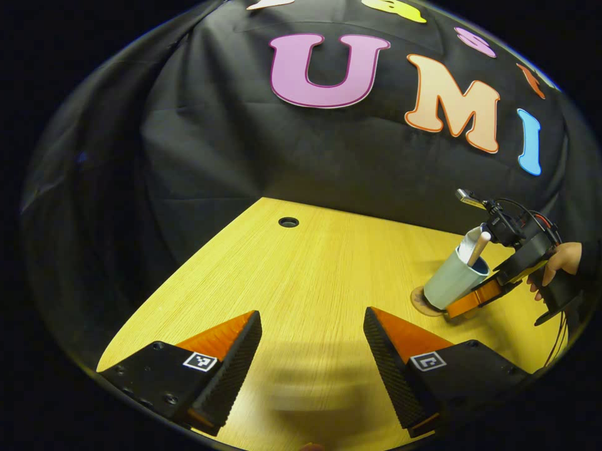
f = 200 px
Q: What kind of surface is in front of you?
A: A light wooden tabletop
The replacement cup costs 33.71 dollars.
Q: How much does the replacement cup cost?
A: The replacement cup costs 33.71 dollars.
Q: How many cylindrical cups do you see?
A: One
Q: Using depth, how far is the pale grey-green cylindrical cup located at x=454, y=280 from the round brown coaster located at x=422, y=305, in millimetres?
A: roughly 87 millimetres
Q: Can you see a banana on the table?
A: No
